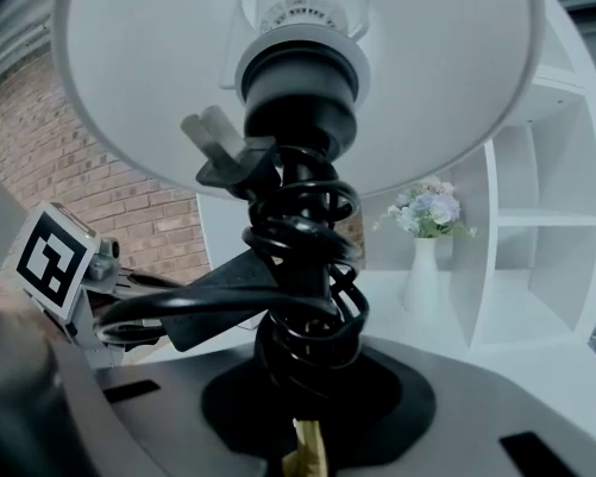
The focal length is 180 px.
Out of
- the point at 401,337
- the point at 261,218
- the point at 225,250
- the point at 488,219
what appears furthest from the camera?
the point at 225,250

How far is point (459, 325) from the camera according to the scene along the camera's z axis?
27.6cm

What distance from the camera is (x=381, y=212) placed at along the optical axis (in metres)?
0.89

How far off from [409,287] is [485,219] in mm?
251

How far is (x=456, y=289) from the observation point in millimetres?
324

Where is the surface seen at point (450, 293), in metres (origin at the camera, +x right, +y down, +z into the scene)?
(0.408, 0.149, 0.369)

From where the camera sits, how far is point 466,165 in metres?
0.24

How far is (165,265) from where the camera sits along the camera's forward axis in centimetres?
71.5

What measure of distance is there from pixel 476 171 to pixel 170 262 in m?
1.02

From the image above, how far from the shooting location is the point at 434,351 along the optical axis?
246 mm

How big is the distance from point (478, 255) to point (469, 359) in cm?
19.7

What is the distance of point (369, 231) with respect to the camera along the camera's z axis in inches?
39.66

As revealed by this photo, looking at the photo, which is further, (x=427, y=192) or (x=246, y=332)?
(x=246, y=332)

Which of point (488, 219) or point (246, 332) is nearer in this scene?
point (488, 219)

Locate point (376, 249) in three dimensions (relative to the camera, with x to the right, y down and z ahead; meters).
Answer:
(0.454, 0.061, 0.974)

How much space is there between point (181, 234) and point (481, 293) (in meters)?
0.97

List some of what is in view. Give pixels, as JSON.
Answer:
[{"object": "brass stem", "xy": [300, 468]}, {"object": "shade", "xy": [445, 51]}, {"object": "black cord", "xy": [302, 302]}]

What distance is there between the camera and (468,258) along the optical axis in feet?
0.85
